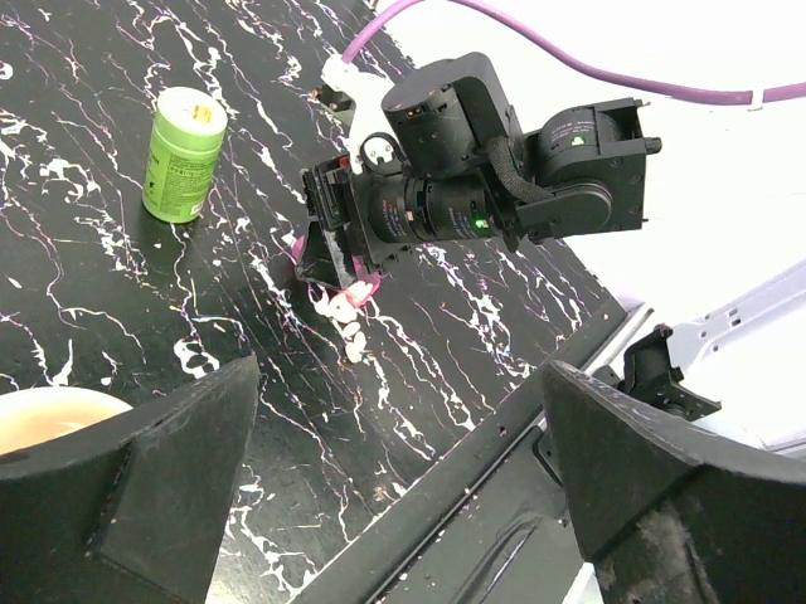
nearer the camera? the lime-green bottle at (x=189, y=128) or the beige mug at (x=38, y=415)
the beige mug

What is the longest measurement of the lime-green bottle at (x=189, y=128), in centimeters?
11.4 cm

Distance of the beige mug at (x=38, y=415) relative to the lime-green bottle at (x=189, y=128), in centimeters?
23.1 cm

